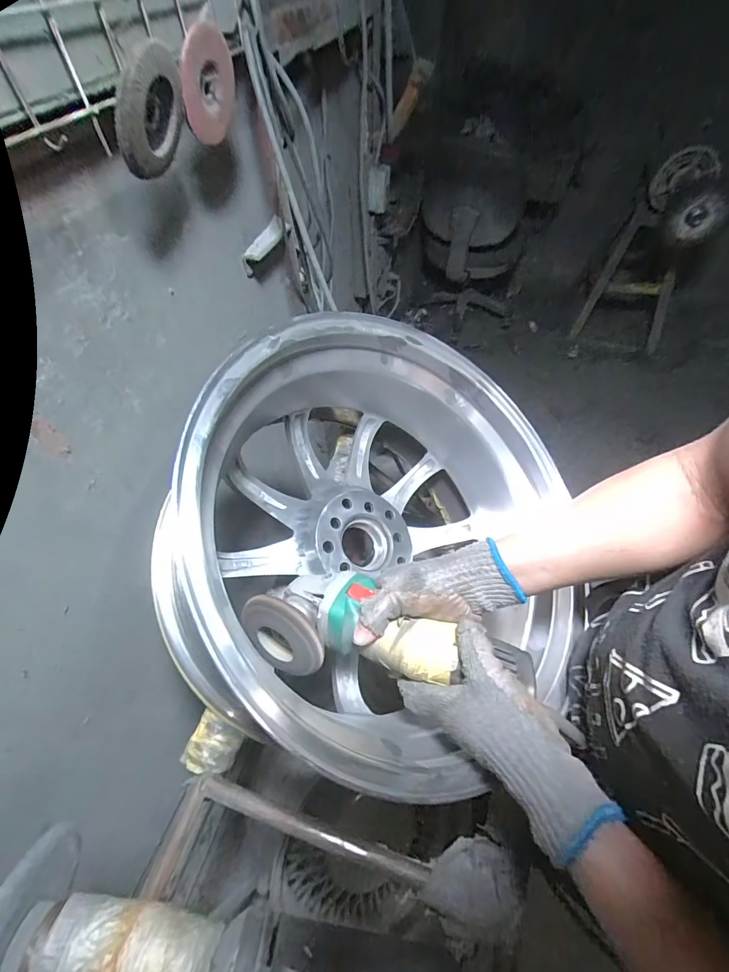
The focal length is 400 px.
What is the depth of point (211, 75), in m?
0.43
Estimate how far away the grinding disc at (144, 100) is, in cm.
37.5
